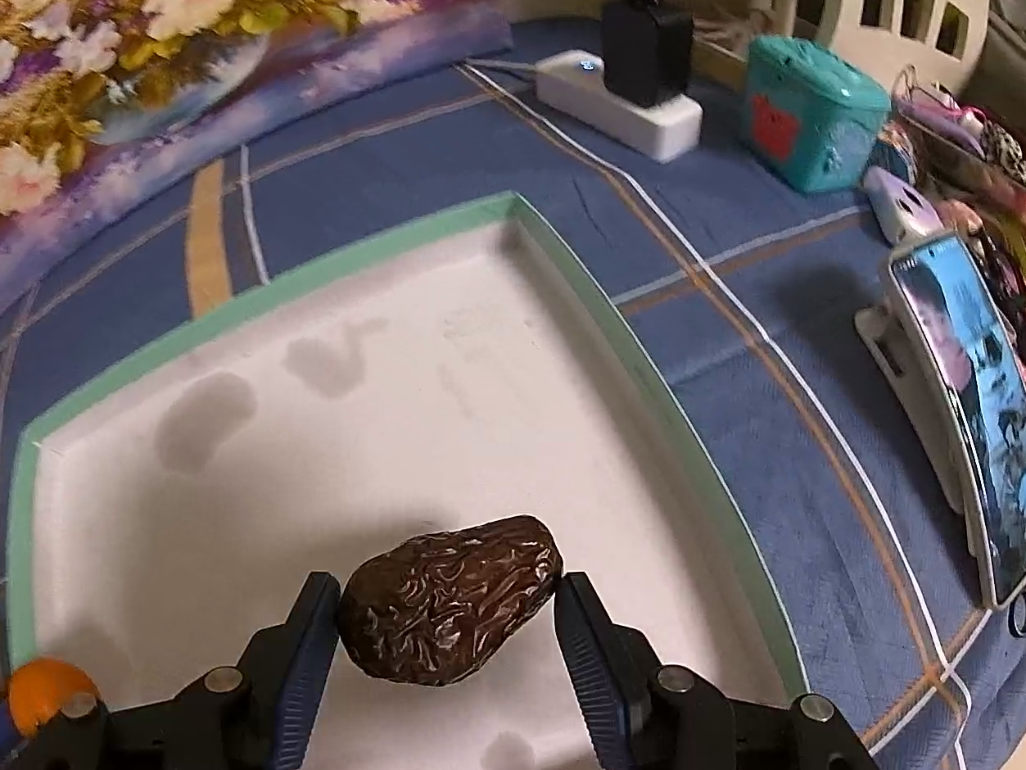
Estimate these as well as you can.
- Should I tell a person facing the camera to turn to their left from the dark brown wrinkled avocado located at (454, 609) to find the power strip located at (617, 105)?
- Yes.
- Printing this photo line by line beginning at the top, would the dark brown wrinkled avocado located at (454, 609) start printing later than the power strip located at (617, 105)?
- Yes.
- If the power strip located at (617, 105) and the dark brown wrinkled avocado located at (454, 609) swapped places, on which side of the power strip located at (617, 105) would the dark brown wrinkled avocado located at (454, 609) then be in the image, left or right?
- Right.
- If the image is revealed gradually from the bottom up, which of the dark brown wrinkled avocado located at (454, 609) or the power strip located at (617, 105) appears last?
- The power strip.
